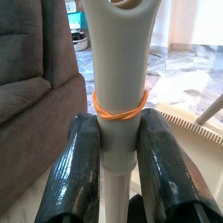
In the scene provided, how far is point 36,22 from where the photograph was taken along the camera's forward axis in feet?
2.467

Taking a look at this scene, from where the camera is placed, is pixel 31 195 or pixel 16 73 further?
pixel 31 195

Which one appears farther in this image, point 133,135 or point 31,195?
point 31,195

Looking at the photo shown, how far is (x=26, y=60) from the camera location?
77.1 centimetres

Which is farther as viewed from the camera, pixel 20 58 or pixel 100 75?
pixel 20 58

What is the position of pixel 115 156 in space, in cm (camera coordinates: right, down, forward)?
(0.2, 2.3, 9.5)

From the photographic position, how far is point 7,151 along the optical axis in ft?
2.280

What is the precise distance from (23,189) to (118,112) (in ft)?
3.060

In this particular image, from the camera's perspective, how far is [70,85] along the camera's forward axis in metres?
0.929

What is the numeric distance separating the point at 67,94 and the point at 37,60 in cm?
20.3

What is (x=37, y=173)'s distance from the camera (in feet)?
2.905

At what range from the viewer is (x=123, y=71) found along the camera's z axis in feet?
0.217

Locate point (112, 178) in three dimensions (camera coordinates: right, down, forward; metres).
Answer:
(0.001, 0.039, 0.110)

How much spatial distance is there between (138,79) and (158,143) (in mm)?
25

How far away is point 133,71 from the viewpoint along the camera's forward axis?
6.8cm

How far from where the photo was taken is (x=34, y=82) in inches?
31.10

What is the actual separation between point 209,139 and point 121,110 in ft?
1.296
